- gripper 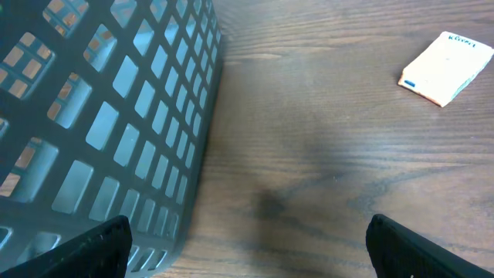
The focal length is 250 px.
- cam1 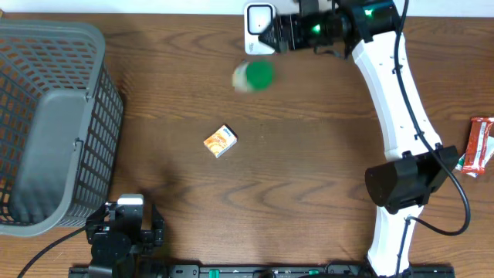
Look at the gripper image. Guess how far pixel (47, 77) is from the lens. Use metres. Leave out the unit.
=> 0.103
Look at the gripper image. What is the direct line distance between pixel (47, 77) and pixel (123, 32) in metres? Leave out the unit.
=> 0.057
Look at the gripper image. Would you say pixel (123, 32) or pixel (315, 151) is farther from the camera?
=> pixel (315, 151)
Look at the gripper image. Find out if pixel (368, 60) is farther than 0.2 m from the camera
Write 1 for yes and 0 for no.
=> 1
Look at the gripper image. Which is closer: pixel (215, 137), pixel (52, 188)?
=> pixel (52, 188)
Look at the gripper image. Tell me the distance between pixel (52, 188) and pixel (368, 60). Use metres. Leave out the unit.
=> 0.336
